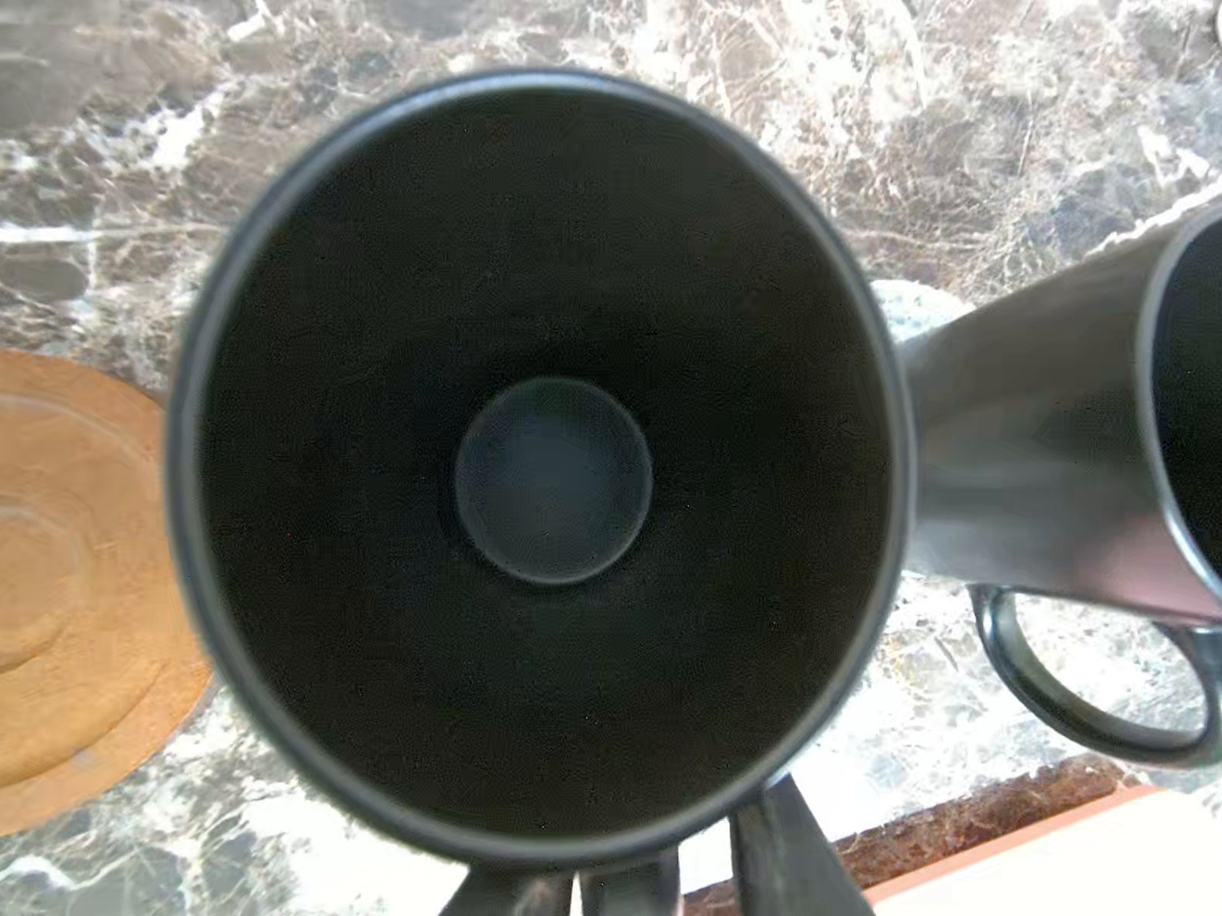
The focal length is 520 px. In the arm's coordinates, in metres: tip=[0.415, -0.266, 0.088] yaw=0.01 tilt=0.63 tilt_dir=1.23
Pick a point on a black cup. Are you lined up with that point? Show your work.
Black cup: at (543, 483)
Where the gripper would land if lowered straight down: (595, 653)
Error right in the picture ≈ -0.019 m
Error up in the picture ≈ 0.049 m
Picture right, in the arm's axes = (cos(yaw), sin(yaw)) = (cos(0.01), sin(0.01)) = (1.000, 0.010)
Picture up, in the arm's axes = (-sin(yaw), cos(yaw)) = (-0.010, 1.000)
Move = error right * picture right + error up * picture up = -0.019 * (1.000, 0.010) + 0.049 * (-0.010, 1.000) = (-0.019, 0.049) m
Goal = tip + move = (0.415, -0.266) + (-0.019, 0.049) = (0.396, -0.217) m
Distance to move = sqrt((-0.019)^2 + 0.049^2) = 0.053 m
Lined up (within 0.02 m)? 0.053 >= 0.02, so no
